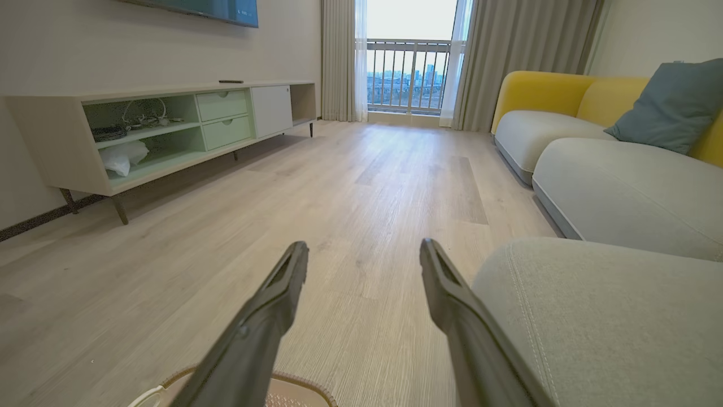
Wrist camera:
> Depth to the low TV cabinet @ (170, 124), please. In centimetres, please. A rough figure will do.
132 centimetres
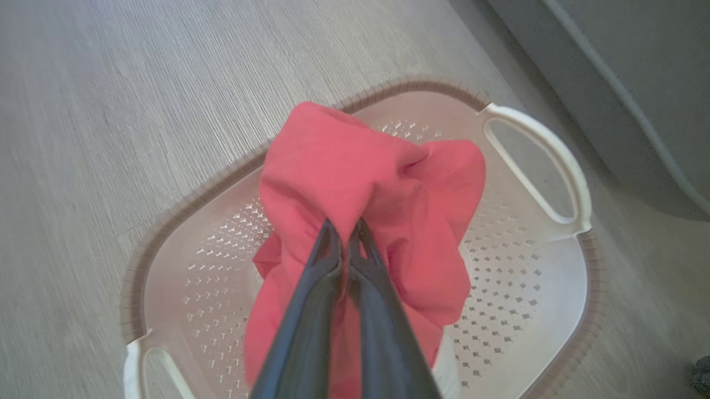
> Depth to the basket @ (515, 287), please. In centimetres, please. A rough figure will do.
25 centimetres
